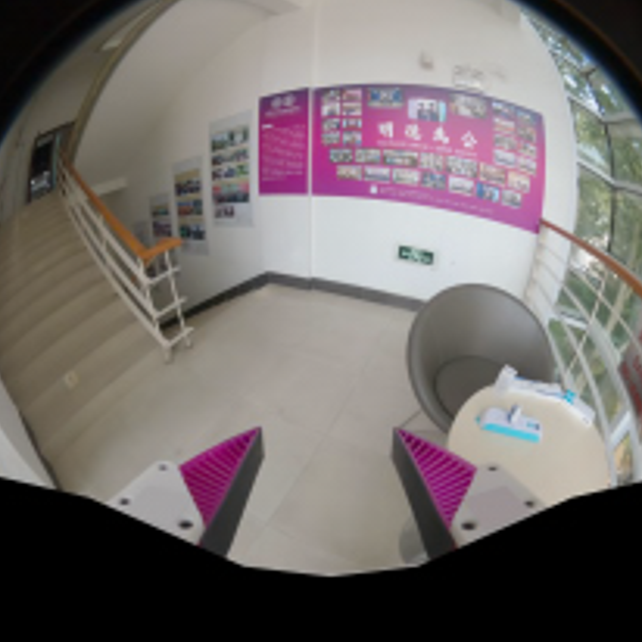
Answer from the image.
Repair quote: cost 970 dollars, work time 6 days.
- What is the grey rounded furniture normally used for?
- Sitting on
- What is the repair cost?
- 970 dollars
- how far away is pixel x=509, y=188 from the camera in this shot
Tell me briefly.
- Around 167 cm.
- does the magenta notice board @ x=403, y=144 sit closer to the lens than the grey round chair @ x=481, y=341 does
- No.
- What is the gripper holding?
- The gripper isn't holding anything.
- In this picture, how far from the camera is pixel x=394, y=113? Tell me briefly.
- About 179 cm from the camera.
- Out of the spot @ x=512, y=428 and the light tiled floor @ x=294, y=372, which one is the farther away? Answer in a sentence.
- The light tiled floor is further.
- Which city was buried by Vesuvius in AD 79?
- Pompeii
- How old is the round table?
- I can't tell the table's age from the photo.
